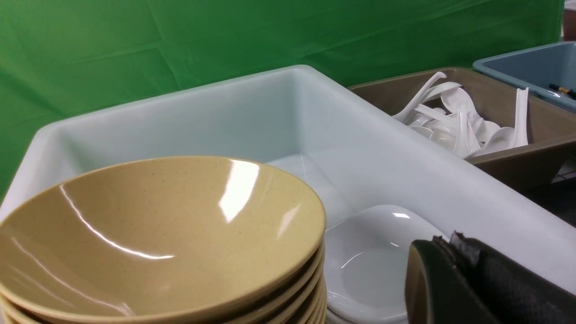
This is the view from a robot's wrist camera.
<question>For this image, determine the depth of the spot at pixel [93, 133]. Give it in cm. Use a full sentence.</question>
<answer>The distance from the camera to the spot at pixel [93, 133] is 59.7 cm.</answer>
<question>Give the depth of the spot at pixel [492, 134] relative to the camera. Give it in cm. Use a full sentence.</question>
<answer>From where the picture was taken, the spot at pixel [492, 134] is about 65.9 cm away.</answer>
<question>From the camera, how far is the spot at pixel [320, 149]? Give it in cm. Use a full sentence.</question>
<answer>The spot at pixel [320, 149] appears at a camera distance of 64.0 cm.</answer>
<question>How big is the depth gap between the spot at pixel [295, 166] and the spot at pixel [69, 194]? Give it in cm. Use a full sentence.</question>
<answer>The difference in camera distance, the spot at pixel [295, 166] minus the spot at pixel [69, 194], is 34.1 cm.</answer>
